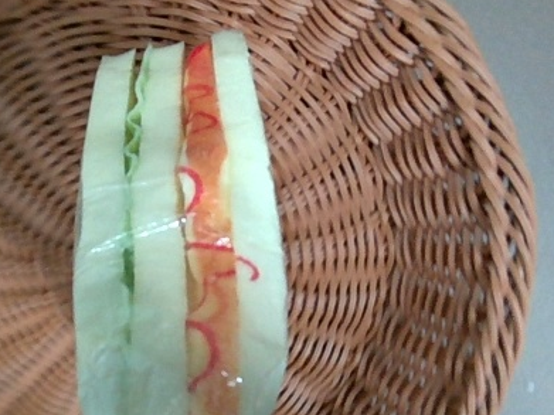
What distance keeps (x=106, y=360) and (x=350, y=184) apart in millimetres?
138

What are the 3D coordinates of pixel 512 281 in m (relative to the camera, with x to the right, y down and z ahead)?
(0.082, 0.026, 0.201)

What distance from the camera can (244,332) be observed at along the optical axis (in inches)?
4.81

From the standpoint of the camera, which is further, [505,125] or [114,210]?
[505,125]

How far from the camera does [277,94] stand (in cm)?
21.9

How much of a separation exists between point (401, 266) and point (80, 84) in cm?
15.2

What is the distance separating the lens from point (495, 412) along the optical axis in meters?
0.21

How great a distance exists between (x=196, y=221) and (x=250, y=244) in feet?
0.04

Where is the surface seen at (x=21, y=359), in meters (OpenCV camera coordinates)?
(-0.115, 0.069, 0.236)

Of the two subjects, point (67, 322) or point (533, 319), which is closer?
point (67, 322)

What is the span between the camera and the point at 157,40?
21.4cm

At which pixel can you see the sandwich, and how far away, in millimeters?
(170,286), 121 millimeters

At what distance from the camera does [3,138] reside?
0.22 metres

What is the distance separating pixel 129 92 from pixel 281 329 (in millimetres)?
76

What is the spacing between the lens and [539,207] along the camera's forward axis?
256mm

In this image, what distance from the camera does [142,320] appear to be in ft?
0.39

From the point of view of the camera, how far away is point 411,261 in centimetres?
23.2

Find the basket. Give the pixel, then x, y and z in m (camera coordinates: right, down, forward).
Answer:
(376, 146), at (0.039, -0.024, 0.227)

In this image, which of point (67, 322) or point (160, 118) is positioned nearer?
point (160, 118)
